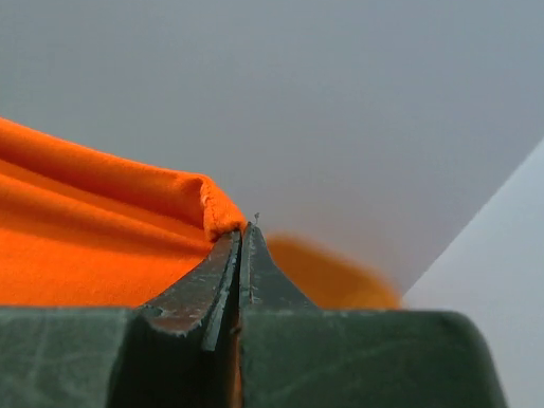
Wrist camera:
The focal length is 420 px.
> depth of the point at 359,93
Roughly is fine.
59cm, roughly.
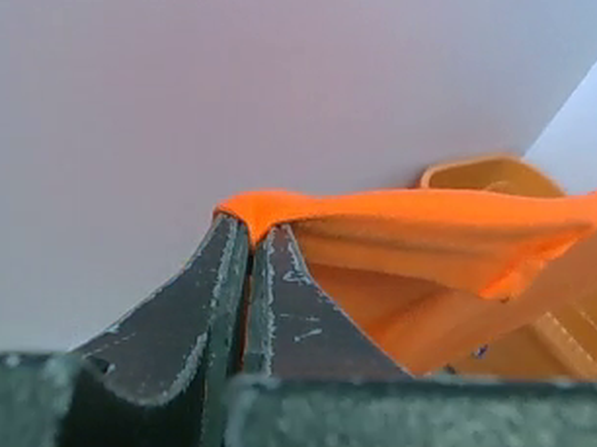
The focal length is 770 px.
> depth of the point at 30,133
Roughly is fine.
54cm, roughly.
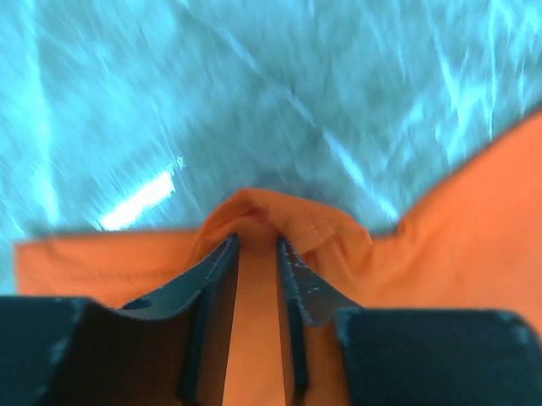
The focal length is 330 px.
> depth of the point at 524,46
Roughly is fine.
16cm, roughly.
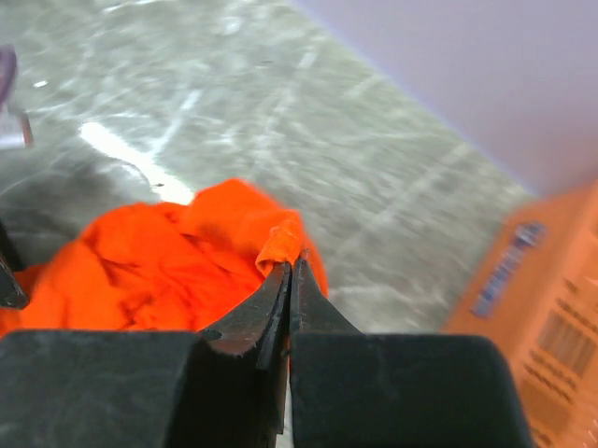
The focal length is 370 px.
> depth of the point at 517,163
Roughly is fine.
48cm, roughly.
